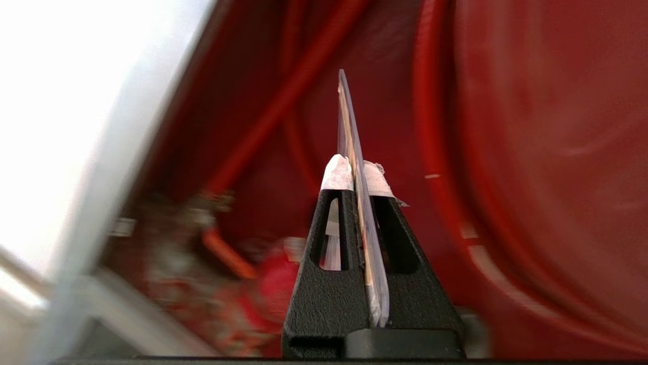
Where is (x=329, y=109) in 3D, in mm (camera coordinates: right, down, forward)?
(3, -83, 368)

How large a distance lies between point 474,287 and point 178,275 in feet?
1.301

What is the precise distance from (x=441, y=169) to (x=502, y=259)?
0.085 metres

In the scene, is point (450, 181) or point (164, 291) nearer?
point (450, 181)

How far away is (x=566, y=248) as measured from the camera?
21.4 cm

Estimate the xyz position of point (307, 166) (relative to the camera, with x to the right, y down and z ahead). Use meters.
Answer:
(-0.024, -0.021, 0.399)

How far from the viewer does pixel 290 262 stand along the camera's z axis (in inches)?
14.13

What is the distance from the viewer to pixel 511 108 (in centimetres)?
19.5

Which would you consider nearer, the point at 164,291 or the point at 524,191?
the point at 524,191

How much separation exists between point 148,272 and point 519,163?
46.3 centimetres

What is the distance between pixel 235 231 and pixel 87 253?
0.588 ft

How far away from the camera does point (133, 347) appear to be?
450 millimetres

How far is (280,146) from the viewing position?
39.6cm

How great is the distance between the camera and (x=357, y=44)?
322mm

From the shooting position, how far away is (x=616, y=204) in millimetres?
190

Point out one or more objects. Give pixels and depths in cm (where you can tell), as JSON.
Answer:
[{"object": "red hose reel", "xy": [532, 151], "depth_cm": 19.7}, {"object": "thin pale inspection card", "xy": [350, 127]}]

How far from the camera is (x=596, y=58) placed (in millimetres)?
164

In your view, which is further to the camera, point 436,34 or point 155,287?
point 155,287
